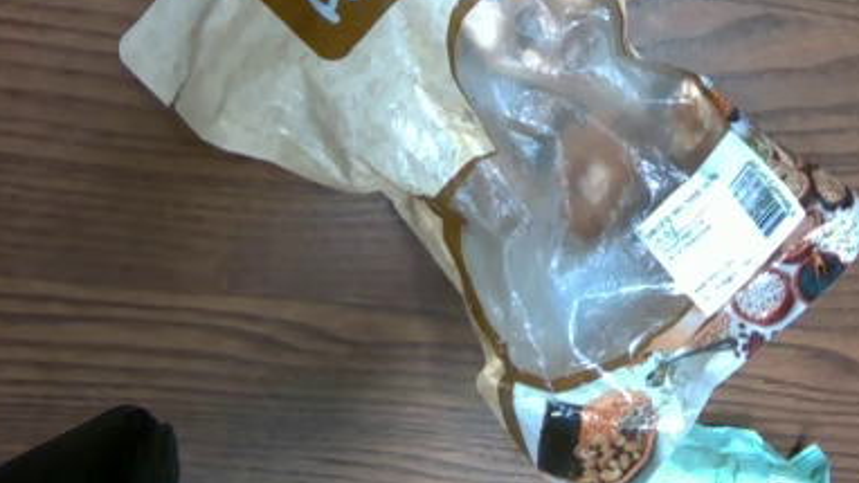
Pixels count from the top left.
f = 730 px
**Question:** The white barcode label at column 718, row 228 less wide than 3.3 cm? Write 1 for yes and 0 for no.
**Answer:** 0

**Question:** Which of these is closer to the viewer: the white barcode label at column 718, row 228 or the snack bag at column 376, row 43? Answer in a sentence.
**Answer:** Of the snack bag at column 376, row 43 and the white barcode label at column 718, row 228, the one nearer the lens is the snack bag.

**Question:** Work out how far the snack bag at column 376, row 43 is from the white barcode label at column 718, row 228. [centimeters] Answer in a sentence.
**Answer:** Measured in 3D, the distance from the snack bag at column 376, row 43 to the white barcode label at column 718, row 228 is 11.9 cm.

